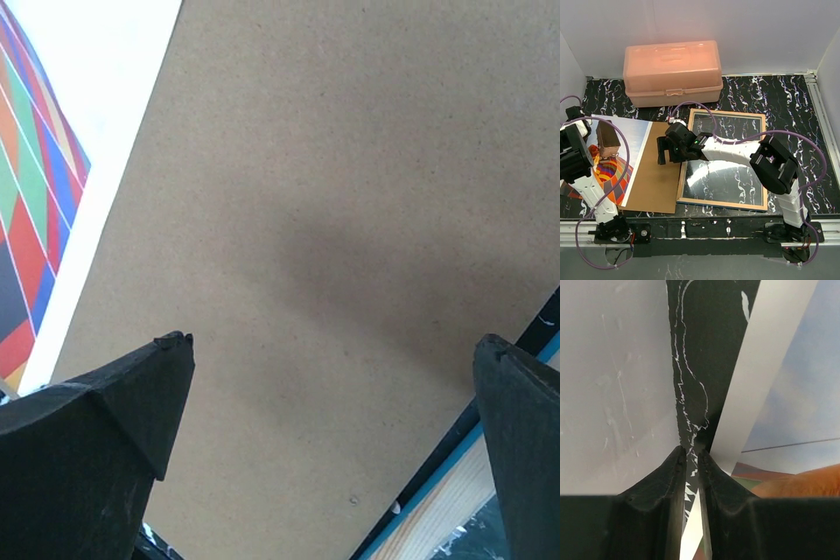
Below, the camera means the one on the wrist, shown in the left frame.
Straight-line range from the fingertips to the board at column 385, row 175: 0.059 m.
